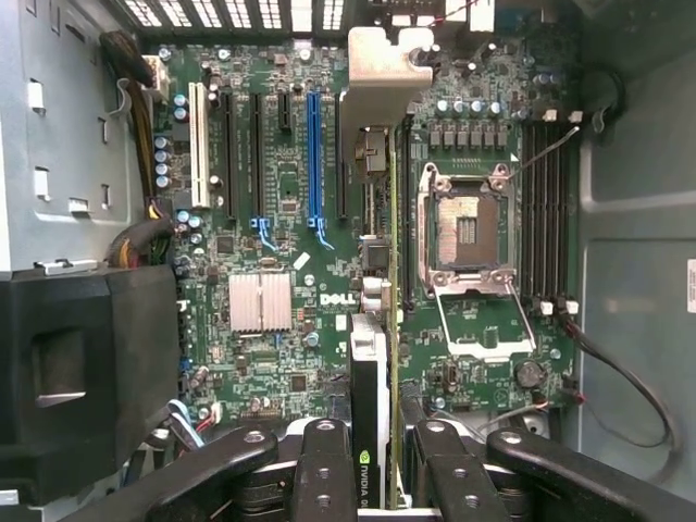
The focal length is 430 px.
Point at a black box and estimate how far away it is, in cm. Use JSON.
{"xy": [88, 369], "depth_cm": 19.2}
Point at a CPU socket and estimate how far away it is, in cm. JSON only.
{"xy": [470, 234], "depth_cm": 32.9}
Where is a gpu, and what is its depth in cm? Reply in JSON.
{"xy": [372, 381], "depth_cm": 12.7}
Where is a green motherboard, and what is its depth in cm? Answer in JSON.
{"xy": [272, 206], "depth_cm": 31.7}
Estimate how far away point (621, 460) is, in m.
0.295
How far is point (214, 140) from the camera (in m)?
0.310
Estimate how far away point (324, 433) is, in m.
0.105
